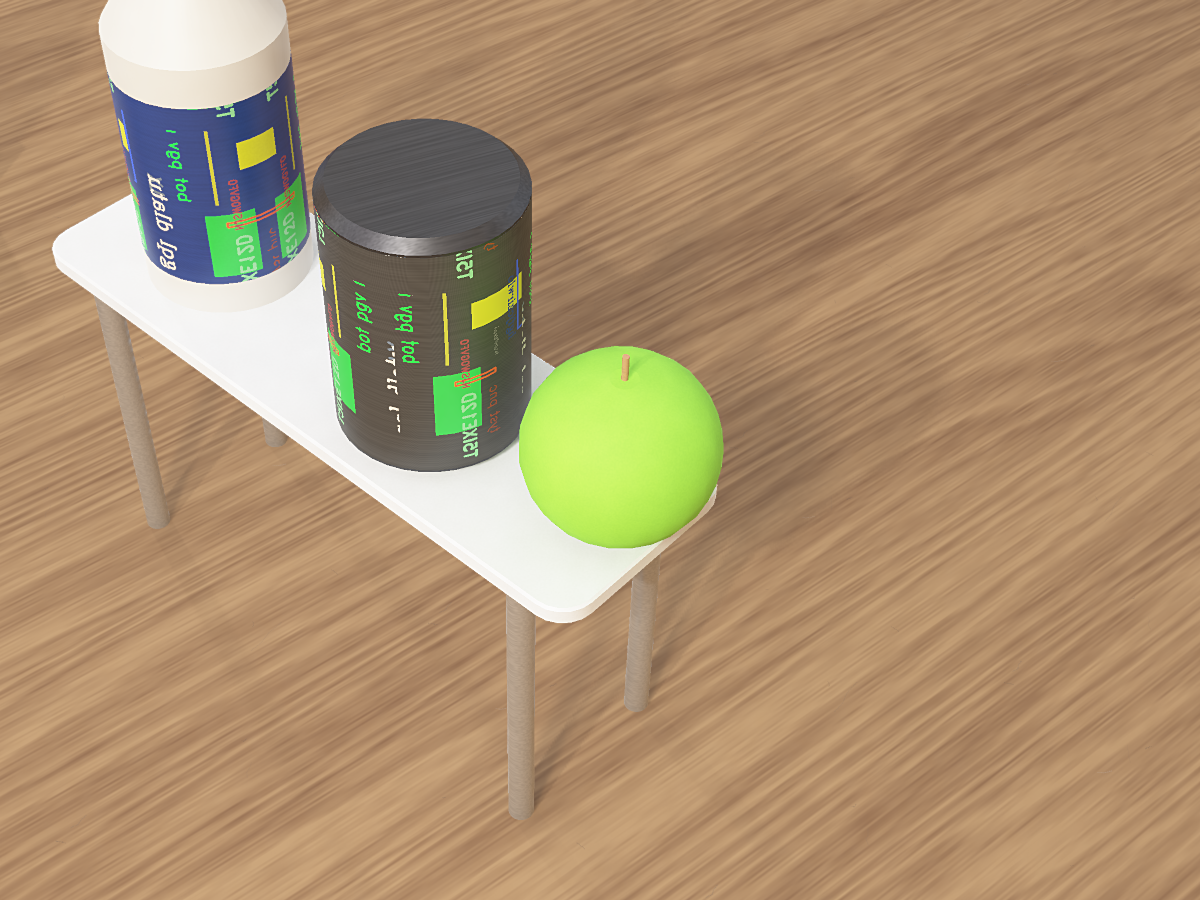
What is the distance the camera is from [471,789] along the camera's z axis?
2.389 feet

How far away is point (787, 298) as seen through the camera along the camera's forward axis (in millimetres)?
954

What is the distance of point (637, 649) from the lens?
2.384 feet

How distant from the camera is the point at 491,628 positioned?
78.8cm

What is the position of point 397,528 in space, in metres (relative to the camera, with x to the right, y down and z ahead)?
(-0.097, 0.038, 0.828)

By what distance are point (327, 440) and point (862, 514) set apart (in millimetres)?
304

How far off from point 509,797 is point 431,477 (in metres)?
0.155

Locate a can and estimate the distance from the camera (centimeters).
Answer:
[427, 291], 57.0 centimeters

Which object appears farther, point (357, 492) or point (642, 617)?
point (357, 492)

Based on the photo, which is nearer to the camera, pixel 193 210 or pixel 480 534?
pixel 480 534

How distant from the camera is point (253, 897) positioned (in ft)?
2.265

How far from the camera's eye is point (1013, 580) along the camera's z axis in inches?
32.19

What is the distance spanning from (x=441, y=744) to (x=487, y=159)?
0.275 meters

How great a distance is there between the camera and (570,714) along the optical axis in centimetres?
75.6

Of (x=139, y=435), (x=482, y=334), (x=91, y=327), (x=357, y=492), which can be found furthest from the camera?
(x=91, y=327)

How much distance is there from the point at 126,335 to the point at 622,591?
251 mm

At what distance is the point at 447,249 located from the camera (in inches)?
22.06

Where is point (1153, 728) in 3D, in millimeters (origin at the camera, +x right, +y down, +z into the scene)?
(243, 122, 761)
